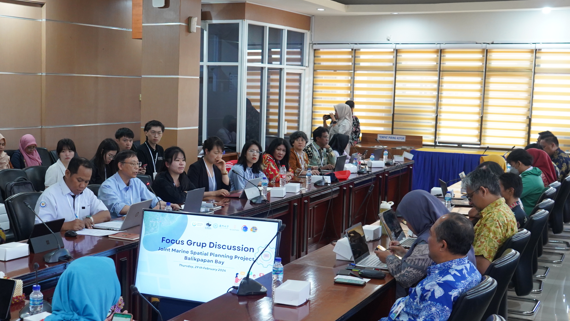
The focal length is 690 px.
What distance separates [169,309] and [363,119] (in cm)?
1027

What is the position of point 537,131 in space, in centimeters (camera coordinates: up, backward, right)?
(47, -1240, 424)

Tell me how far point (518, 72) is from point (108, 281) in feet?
37.9

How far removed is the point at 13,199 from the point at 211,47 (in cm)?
712

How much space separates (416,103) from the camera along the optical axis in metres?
13.1

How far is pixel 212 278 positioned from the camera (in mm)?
3455

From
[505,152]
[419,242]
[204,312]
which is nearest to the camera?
[204,312]

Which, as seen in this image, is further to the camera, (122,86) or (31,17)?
(122,86)

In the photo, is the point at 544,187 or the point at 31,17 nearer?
the point at 544,187

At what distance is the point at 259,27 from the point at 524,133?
4.93m

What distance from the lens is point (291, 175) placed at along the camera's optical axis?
25.1 feet

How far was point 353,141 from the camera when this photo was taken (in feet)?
40.8

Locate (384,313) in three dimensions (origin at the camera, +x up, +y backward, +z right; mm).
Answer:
(-864, -3967, 556)

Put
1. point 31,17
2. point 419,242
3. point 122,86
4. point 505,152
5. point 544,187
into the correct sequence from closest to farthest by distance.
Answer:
point 419,242 < point 544,187 < point 31,17 < point 122,86 < point 505,152

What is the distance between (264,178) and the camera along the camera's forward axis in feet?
23.2

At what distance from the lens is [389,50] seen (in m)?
13.2

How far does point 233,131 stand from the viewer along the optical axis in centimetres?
1146

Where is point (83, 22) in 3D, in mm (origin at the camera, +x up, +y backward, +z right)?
(1851, -9193, -2711)

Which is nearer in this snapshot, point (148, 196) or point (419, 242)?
point (419, 242)

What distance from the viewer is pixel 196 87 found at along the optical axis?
9462 millimetres

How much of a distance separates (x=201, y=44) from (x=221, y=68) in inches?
19.5

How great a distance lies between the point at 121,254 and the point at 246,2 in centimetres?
733

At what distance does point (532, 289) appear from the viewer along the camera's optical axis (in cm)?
613
